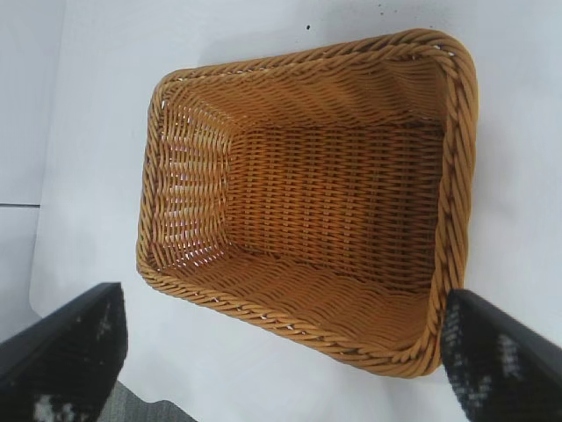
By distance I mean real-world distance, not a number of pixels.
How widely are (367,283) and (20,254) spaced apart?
572 mm

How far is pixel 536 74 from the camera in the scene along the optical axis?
0.942 ft

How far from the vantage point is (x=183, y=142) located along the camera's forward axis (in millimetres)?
402

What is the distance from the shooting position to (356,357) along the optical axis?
25.2 cm

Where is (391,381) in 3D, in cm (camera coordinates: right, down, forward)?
(7.8, 13.2, 33.1)

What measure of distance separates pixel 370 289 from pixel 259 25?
27.2 cm

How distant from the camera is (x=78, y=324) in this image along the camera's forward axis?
9.5 cm

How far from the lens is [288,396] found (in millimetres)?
386

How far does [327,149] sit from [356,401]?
7.80 inches

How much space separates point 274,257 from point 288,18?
21.8 centimetres

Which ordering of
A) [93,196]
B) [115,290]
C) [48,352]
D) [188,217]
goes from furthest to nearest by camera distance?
[93,196]
[188,217]
[115,290]
[48,352]

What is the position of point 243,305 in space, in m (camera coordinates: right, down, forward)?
(-0.028, 0.073, 0.313)

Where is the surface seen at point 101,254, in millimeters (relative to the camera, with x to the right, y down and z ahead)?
(-233, 69, 580)

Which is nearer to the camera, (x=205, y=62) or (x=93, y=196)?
(x=205, y=62)

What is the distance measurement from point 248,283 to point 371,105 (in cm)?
16.2

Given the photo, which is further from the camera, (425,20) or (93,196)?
(93,196)

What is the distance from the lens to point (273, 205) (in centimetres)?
40.5

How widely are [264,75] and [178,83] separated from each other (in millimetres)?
90

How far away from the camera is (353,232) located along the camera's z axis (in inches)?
13.94

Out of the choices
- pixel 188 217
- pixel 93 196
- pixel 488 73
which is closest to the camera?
pixel 488 73

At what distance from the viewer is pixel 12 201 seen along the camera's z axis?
66.7 centimetres

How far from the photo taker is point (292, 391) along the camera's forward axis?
384mm
